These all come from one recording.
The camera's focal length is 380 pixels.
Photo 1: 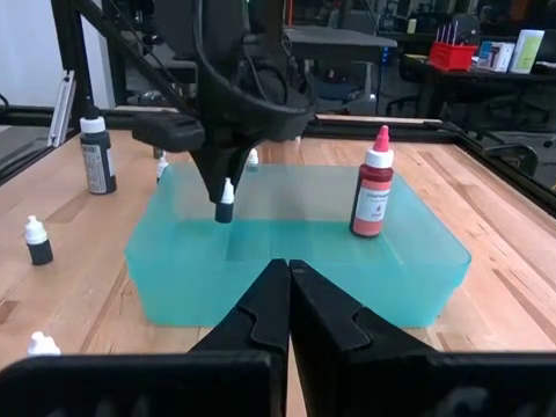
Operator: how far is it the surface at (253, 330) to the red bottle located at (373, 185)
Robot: Roughly 34.8 centimeters.
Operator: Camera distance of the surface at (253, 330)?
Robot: Around 6.4 centimeters.
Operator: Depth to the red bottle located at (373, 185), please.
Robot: Estimated at 39.3 centimeters.
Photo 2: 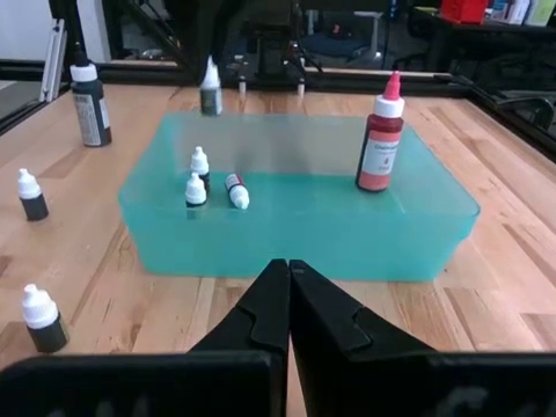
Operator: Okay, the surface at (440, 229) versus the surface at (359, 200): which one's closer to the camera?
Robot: The surface at (440, 229), I think.
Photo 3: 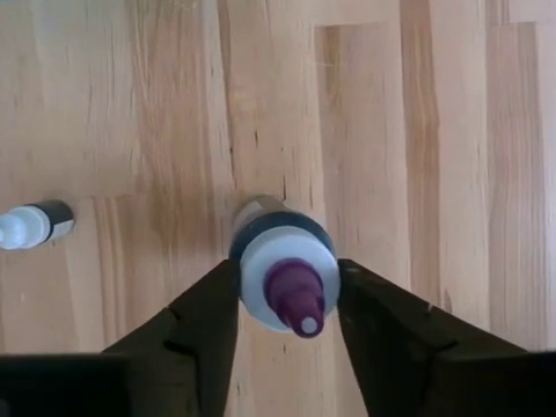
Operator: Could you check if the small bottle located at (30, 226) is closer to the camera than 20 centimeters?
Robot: Yes
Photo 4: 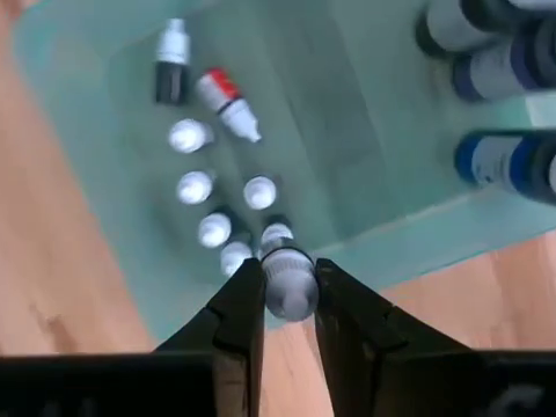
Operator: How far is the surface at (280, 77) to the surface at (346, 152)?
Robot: About 6.2 centimeters apart.
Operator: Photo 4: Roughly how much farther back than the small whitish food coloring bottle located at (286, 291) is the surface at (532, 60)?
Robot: 5.9 centimeters behind.
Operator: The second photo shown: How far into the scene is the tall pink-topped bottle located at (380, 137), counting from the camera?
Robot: Estimated at 37.3 centimeters.
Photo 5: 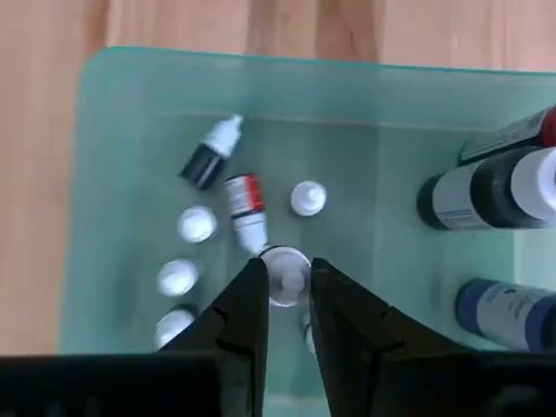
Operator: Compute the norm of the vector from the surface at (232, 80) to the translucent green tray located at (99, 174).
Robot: ~10.1 centimeters
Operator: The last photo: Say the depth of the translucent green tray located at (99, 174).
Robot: Approximately 22.3 centimeters.
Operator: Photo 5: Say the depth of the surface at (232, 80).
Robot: About 19.6 centimeters.
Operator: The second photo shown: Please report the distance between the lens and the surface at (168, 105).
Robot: Close to 60.4 centimeters.
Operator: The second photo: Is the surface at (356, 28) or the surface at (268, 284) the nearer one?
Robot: The surface at (268, 284) is closest.
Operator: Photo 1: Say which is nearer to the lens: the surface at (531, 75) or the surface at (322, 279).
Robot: the surface at (322, 279)
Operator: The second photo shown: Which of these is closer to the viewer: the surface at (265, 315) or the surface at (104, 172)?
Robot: the surface at (265, 315)
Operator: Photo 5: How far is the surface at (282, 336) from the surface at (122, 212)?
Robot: 12.2 centimeters
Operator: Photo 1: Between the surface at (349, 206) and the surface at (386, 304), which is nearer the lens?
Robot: Looks like the surface at (386, 304).
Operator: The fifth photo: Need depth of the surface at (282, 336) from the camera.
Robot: Its depth is about 22.4 centimeters.
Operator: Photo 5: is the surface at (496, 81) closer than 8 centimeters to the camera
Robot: No
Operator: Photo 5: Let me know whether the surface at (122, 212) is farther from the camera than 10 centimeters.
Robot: Yes
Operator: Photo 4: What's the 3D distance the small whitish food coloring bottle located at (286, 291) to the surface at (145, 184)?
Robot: Close to 17.2 centimeters.
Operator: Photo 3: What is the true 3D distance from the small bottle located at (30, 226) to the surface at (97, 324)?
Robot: Just about 6.8 centimeters.
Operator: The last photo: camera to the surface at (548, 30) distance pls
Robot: 25.3 centimeters from the camera.
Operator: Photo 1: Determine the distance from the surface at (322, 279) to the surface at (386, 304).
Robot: My estimate is 22.0 centimeters.
